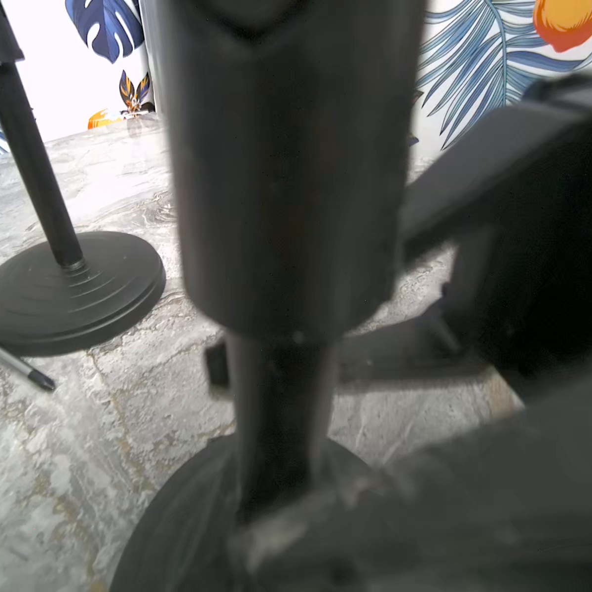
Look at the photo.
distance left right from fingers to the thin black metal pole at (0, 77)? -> Just about 0.132 meters left.
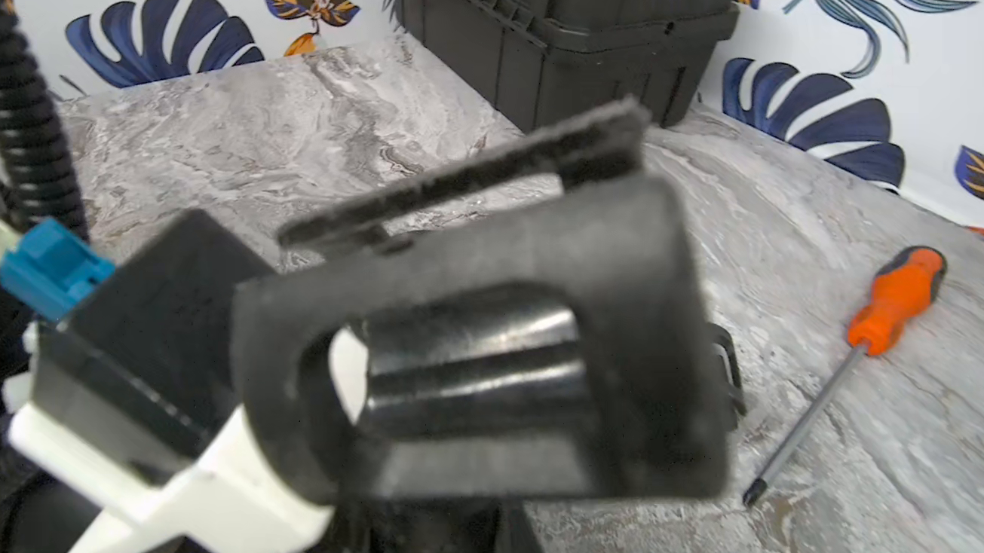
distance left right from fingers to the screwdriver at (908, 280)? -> Just about 0.309 meters right.
